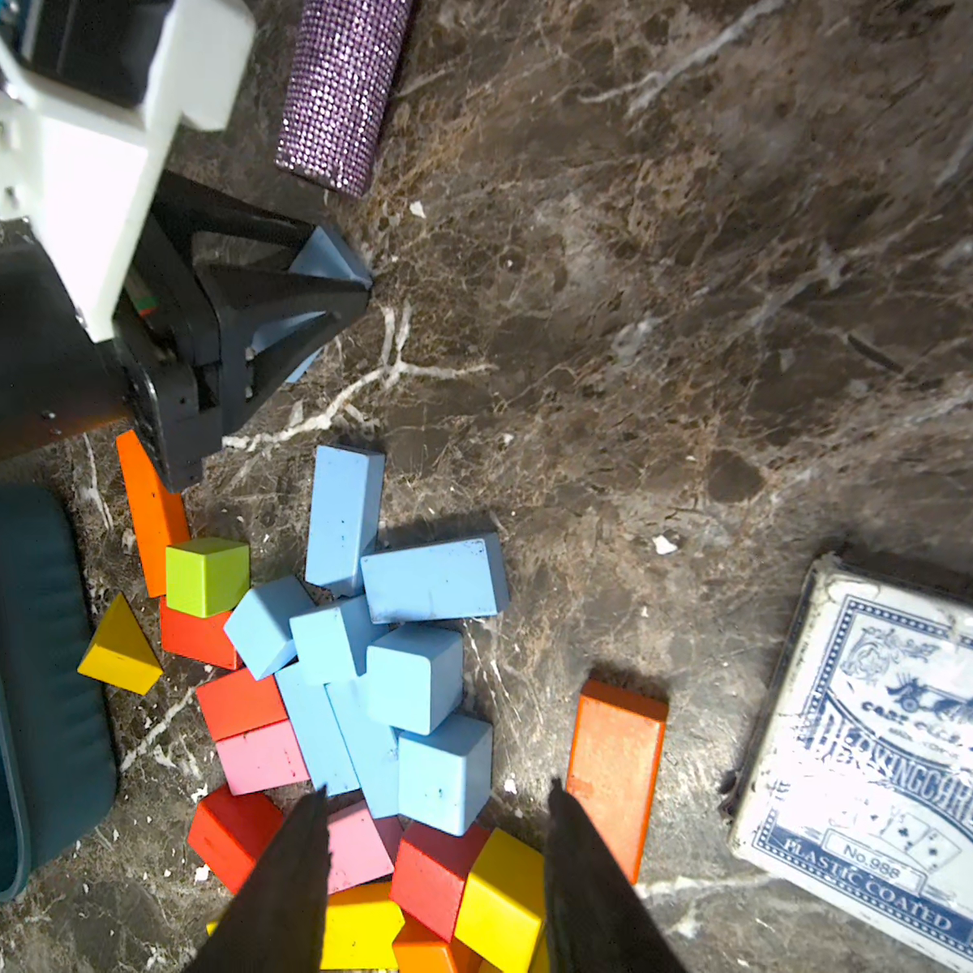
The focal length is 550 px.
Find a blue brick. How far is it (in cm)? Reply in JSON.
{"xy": [414, 657], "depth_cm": 21.1}
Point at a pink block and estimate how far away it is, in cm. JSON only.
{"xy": [263, 761], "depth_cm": 28.0}
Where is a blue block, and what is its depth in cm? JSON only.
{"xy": [430, 582], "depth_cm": 22.3}
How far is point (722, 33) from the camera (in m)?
0.171
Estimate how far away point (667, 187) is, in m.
0.182
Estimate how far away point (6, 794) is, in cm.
41.4
